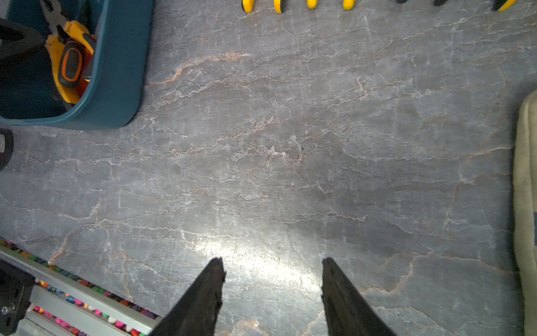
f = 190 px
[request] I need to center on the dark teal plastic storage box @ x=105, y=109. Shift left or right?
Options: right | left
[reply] left
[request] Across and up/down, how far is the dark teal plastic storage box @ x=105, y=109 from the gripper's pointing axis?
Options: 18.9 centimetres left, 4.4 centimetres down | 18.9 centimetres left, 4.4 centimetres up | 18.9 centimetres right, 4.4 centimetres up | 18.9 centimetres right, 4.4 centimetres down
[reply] 18.9 centimetres left, 4.4 centimetres up
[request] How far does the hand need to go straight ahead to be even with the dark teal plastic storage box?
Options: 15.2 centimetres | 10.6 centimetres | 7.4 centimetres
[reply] 15.2 centimetres
